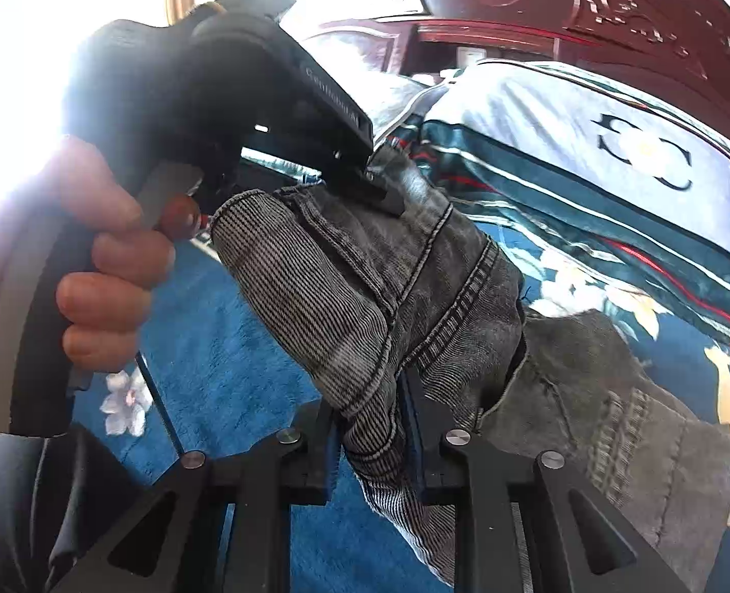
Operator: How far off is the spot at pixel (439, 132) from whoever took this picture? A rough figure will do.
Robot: 41 centimeters
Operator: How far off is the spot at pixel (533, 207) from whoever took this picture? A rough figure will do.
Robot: 37 centimeters
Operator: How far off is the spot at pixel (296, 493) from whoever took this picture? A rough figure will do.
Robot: 6 centimeters
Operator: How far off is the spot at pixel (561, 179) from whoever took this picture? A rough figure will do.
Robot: 35 centimeters
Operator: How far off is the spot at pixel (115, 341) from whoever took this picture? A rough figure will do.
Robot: 7 centimeters
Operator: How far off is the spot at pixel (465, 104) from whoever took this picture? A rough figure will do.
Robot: 40 centimeters
